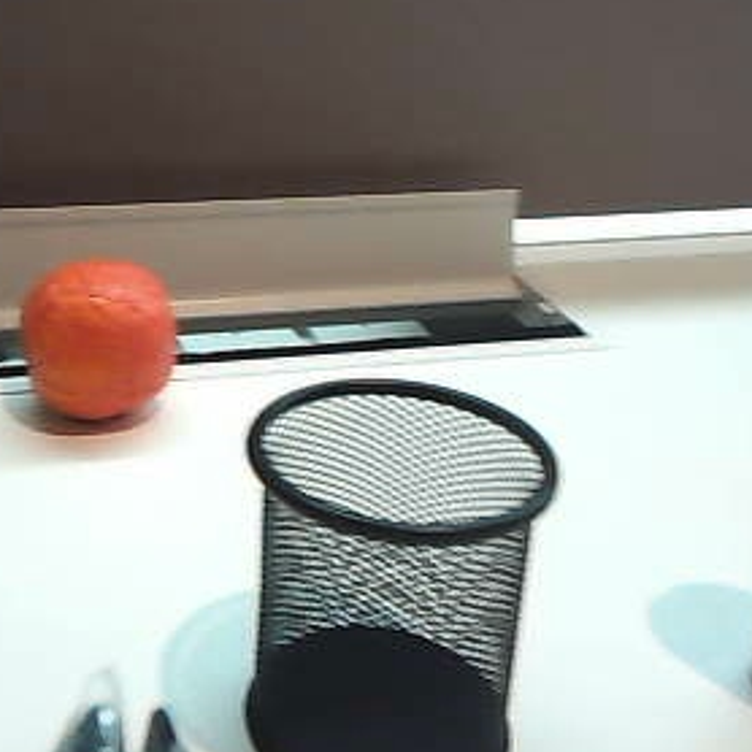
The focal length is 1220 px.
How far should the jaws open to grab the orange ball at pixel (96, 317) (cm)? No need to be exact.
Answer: 7 cm
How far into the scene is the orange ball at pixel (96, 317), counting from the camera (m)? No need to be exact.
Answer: 0.53 m
